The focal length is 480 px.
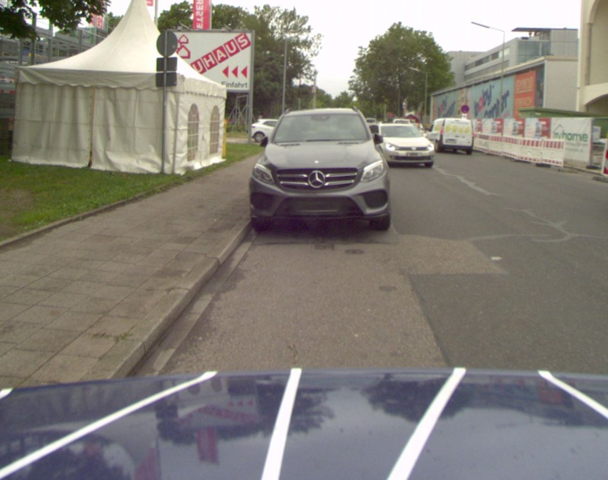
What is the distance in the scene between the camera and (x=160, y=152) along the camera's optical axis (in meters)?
10.9

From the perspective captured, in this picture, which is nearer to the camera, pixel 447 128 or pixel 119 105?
pixel 119 105

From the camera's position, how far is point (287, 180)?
6011mm

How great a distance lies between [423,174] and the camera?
14196 mm

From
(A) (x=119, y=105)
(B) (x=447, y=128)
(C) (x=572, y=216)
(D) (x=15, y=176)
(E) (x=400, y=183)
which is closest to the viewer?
(C) (x=572, y=216)

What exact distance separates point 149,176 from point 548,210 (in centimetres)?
824

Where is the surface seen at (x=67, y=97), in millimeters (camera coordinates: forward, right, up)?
(10810, -5560, 3318)

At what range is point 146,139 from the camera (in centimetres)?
1084

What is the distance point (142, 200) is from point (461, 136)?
711 inches

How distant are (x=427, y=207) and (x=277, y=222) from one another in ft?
13.2

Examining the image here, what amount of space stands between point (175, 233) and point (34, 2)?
12.2 feet

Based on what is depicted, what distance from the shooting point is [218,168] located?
44.5ft

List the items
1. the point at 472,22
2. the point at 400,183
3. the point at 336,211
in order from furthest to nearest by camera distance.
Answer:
the point at 472,22
the point at 400,183
the point at 336,211

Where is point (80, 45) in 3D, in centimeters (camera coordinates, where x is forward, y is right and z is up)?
(1494, -747, 638)

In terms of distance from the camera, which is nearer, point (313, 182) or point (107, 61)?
point (313, 182)

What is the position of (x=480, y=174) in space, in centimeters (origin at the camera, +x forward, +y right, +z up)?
(1484, 538, 205)

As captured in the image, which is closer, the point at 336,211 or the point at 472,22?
the point at 336,211

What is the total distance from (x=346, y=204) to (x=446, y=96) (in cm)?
7540

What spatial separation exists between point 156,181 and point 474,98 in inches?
2249

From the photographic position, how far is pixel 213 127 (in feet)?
48.2

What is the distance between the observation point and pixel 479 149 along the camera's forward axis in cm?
2704

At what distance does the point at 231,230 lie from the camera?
23.6ft

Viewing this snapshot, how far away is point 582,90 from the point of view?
32.4 meters
